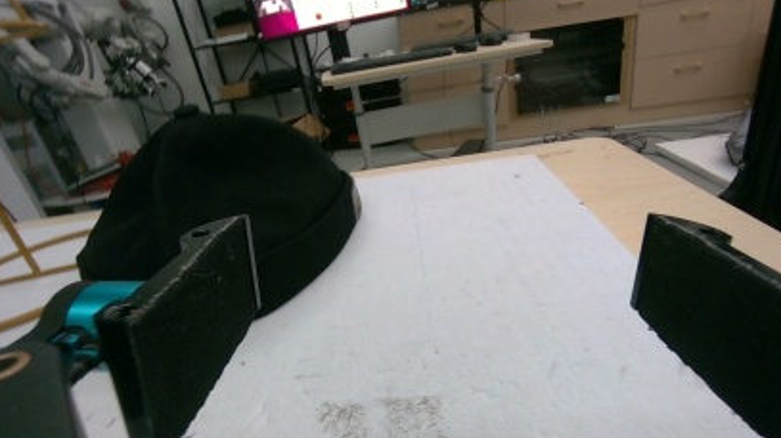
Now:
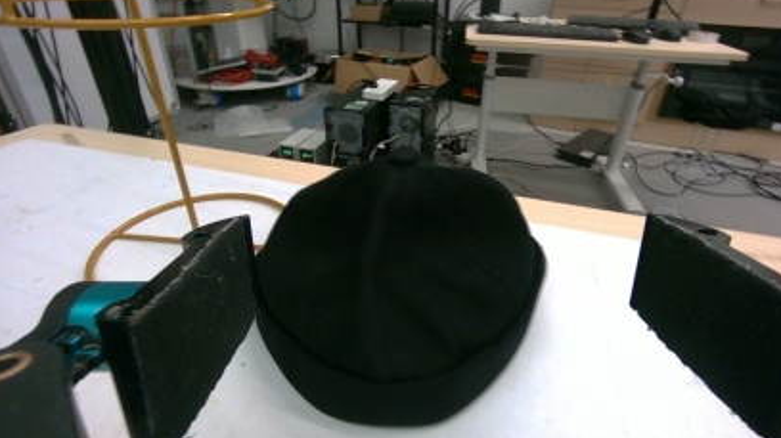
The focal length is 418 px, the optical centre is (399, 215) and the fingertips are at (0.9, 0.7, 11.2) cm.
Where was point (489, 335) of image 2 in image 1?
[293, 229]
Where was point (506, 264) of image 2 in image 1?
[307, 182]
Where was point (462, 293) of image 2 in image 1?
[267, 206]
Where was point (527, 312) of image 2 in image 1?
[340, 216]
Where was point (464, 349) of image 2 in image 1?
[269, 244]
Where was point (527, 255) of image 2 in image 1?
[328, 174]
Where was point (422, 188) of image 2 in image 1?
[207, 133]
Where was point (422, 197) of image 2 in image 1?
[208, 141]
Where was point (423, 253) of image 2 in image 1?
[227, 186]
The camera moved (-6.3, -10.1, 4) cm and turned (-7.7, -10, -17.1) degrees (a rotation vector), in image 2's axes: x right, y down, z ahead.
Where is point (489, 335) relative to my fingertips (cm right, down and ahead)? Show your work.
In image 1: (293, 229)
Lens distortion: small
With the camera's turn undone = (293, 229) rotated by (7.7, 10, 17.1) degrees = (375, 153)
Disparity in y = 153 - 335 = -182 px
Pixels from centre = 153 - 215 = -62 px
Depth = (focal length * move down - pixels from centre * move ahead) / disparity = (418 * (-10.1) - (-62) * 4) / (-182) = (-4221.8 - (-248)) / (-182) = -3973.8 / (-182) = 21.8 cm
Right of the camera = (x - centre x) * depth / focal length = (489 - 399) * 21.8 / 418 = 4.7 cm
Down from the camera = (y - centre y) * depth / focal length = (335 - 215) * 21.8 / 418 = 6.3 cm
Offset = (right, down, depth) - fingertips = (4.7, 6.3, 21.8) - (0.9, 0.7, 11.2) = (3.8, 5.6, 10.6) cm
Would the fingertips close on that exact spot? no
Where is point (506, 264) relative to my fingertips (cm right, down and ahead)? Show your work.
In image 1: (307, 182)
Lens distortion: small
With the camera's turn undone = (307, 182) rotated by (7.7, 10, 17.1) degrees = (401, 111)
Disparity in y = 111 - 264 = -153 px
Pixels from centre = 111 - 215 = -104 px
Depth = (focal length * move down - pixels from centre * move ahead) / disparity = (418 * (-10.1) - (-104) * 4) / (-153) = (-4221.8 - (-416)) / (-153) = -3805.8 / (-153) = 24.9 cm
Right of the camera = (x - centre x) * depth / focal length = (506 - 399) * 24.9 / 418 = 6.4 cm
Down from the camera = (y - centre y) * depth / focal length = (264 - 215) * 24.9 / 418 = 2.9 cm
Offset = (right, down, depth) - fingertips = (6.4, 2.9, 24.9) - (0.9, 0.7, 11.2) = (5.5, 2.2, 13.7) cm
Would the fingertips close on that exact spot? no
